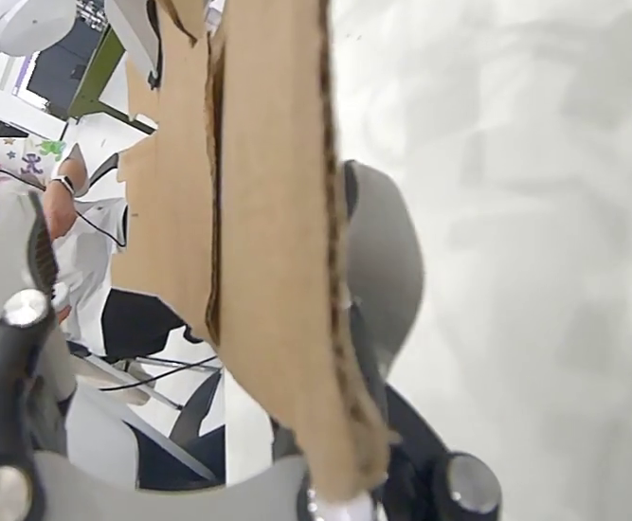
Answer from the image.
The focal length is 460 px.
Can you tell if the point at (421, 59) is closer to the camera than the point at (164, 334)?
Yes.
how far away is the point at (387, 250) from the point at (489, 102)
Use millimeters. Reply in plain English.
Roughly 239 millimeters in a straight line.
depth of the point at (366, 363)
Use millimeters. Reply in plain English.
It's about 85 millimeters away.
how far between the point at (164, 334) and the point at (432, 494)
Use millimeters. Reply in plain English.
approx 917 millimeters
